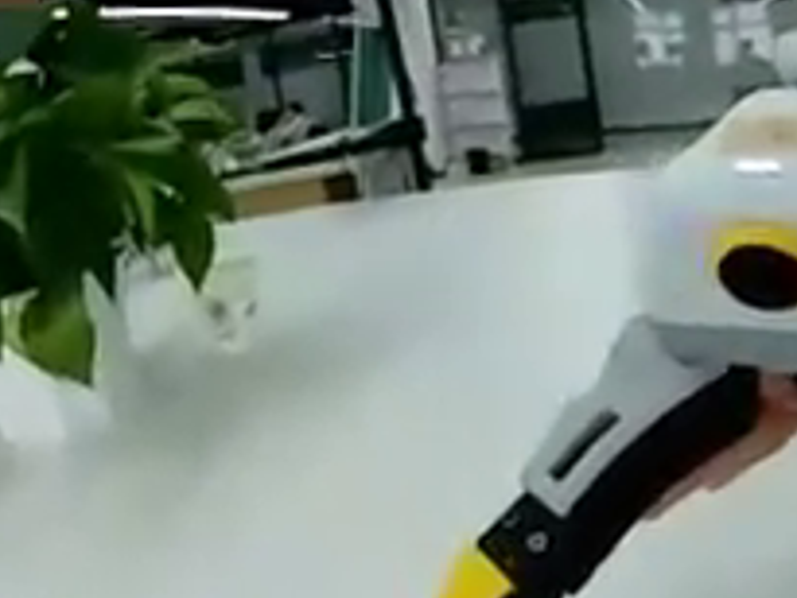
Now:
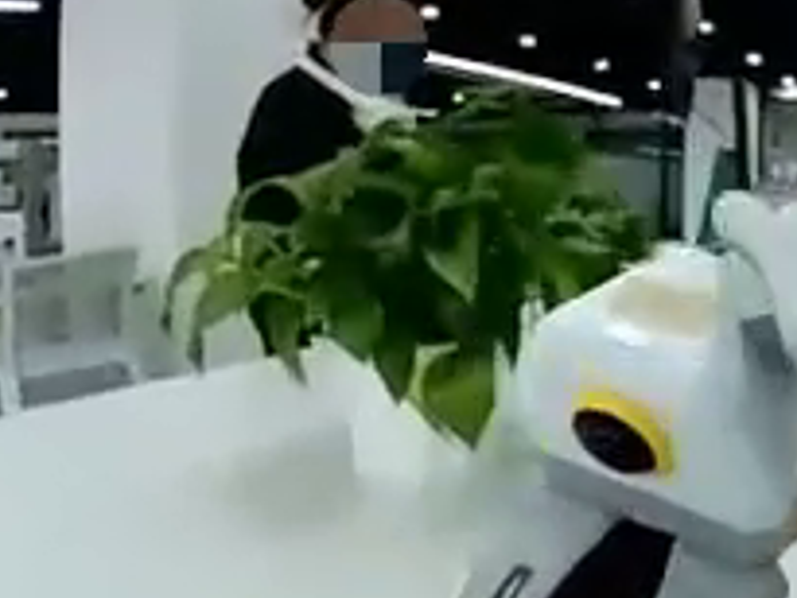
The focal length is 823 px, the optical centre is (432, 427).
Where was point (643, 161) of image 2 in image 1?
[323, 66]
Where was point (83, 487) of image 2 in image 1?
out of view
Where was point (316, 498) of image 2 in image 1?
out of view
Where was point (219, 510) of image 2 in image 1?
out of view
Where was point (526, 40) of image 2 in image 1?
out of view
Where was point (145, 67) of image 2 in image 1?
out of view
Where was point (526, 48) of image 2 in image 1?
out of view
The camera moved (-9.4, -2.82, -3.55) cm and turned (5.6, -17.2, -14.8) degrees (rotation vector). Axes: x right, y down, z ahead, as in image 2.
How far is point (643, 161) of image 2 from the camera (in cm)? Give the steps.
In image 1: (323, 66)
Lens distortion: too large to triangulate
Depth by eye ≈ 526.7 cm
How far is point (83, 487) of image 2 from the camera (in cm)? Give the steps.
In image 1: out of view, so can't triangulate
Depth by eye ≈ 71.7 cm
